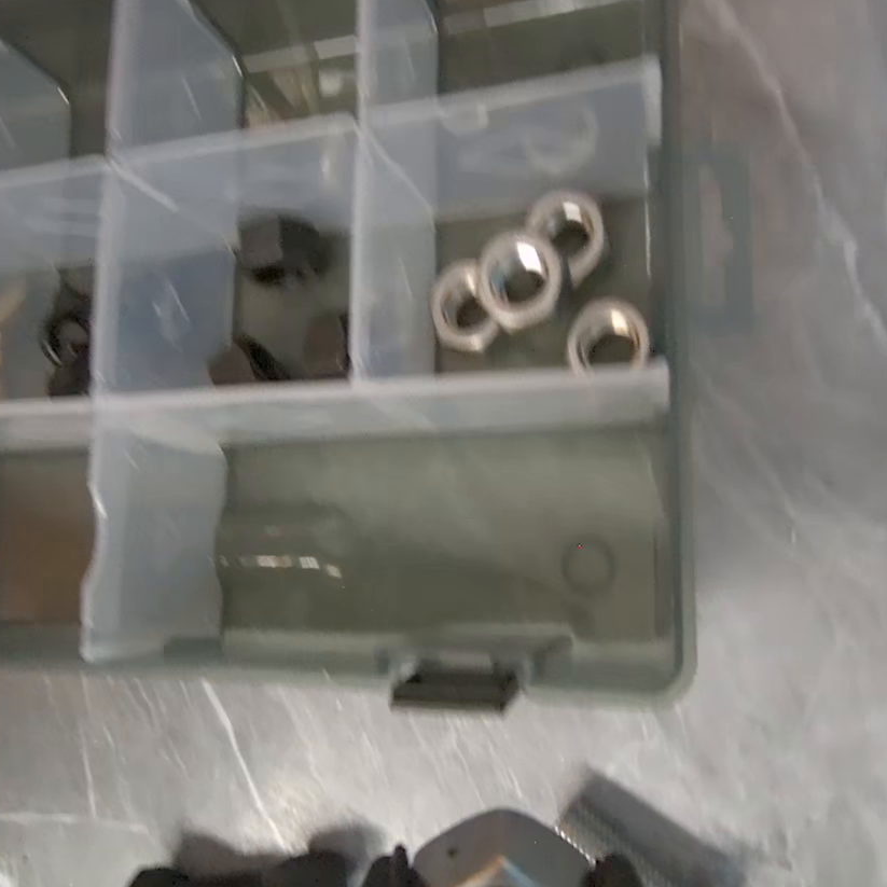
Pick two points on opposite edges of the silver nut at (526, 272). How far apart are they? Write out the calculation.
Real size: about 2.5 cm
Endpoints: (484, 306), (555, 249)
Apparent size = sqrt((555 - 484)^2 + (306 - 249)^2) = 91 px
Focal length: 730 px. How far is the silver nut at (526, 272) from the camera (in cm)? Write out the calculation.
Depth = focal length * real size / apparent size = 730 * 2.5 / 91 = 20.1 cm
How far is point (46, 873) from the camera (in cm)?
24.7
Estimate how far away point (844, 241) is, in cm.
20.3
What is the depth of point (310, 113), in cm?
24.7
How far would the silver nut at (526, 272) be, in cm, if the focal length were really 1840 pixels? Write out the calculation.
Depth = focal length * real size / apparent size = 1840 * 2.5 / 91 = 50.5 cm
